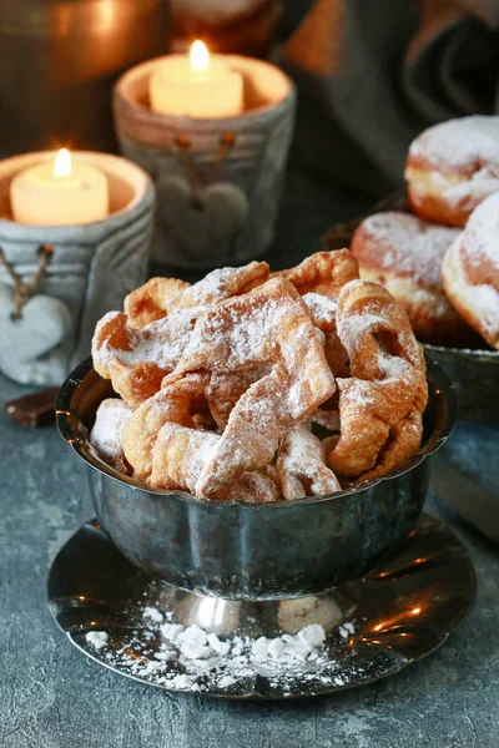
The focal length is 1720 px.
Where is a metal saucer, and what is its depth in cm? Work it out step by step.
Position in the image: (348, 657)
Edges: (53, 612), (464, 616)
Size in pixels = √((464 - 53)² + (616 - 612)²) = 411 px
Actual size ≈ 15.5 cm
Distance = focal length × actual size / size in pixels = 1720 × 15.5 / 411 = 64.9 cm
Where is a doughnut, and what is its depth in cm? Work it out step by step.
Position in the image: (272, 393)
Edges: (217, 495), (277, 278)
Size in pixels = √((277 - 217)² + (495 - 278)²) = 225 px
Actual size ≈ 7.9 cm
Distance = focal length × actual size / size in pixels = 1720 × 7.9 / 225 = 60.4 cm
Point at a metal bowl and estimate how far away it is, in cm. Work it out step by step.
Position in the image: (243, 527)
Edges: (94, 505), (412, 524)
Size in pixels = √((412 - 94)² + (524 - 505)²) = 319 px
Actual size ≈ 11.2 cm
Distance = focal length × actual size / size in pixels = 1720 × 11.2 / 319 = 60.4 cm
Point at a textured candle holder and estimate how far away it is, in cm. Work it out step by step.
Position in the image: (211, 167)
Edges: (213, 264), (226, 57)
Size in pixels = √((226 - 213)² + (264 - 57)²) = 207 px
Actual size ≈ 10.8 cm
Distance = focal length × actual size / size in pixels = 1720 × 10.8 / 207 = 89.7 cm
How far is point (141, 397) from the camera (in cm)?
61.6
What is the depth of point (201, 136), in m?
0.868
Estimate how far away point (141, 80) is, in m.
0.918
